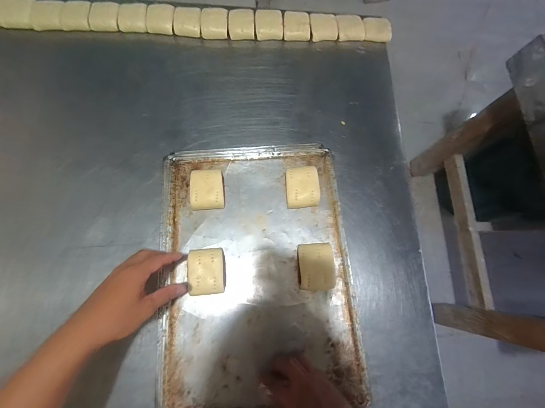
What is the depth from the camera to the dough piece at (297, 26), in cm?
65.4
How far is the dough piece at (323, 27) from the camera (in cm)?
65.9
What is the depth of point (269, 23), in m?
0.64
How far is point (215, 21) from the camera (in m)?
0.63
